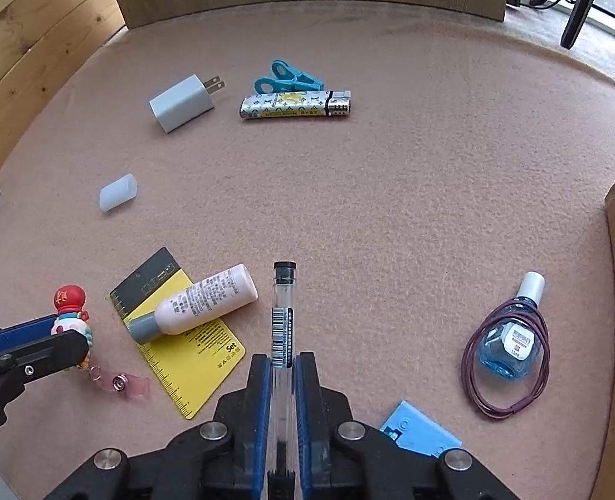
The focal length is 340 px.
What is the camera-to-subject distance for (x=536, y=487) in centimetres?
11.0

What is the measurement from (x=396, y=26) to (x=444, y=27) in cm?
4.8

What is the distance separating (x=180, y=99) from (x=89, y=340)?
0.191 meters

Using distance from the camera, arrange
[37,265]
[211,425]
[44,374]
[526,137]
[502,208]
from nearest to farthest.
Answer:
[211,425] < [44,374] < [502,208] < [526,137] < [37,265]

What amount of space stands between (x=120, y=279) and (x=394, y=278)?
169 millimetres

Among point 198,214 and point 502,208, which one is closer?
point 502,208

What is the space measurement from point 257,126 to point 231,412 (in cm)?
20.6

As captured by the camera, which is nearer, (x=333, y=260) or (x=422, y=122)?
(x=333, y=260)

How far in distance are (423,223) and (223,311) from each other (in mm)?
117

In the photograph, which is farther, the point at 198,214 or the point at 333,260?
the point at 198,214

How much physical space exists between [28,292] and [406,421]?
0.942 feet

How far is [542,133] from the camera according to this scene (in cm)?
20.0

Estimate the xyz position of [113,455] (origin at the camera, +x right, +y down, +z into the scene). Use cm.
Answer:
(-4.3, 4.6, 5.8)

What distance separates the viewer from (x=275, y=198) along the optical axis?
207 mm

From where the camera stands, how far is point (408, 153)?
0.677ft

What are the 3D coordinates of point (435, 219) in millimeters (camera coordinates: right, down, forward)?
(72, -18, 183)

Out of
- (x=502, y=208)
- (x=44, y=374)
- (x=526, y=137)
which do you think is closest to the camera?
(x=44, y=374)

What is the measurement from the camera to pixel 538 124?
20.4cm

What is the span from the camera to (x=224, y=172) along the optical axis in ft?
0.735

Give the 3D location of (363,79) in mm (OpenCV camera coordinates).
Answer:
(46, -134, 247)

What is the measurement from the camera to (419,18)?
0.289 m

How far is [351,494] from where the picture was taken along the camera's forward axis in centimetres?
6.2

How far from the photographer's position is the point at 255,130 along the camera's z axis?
9.36 inches
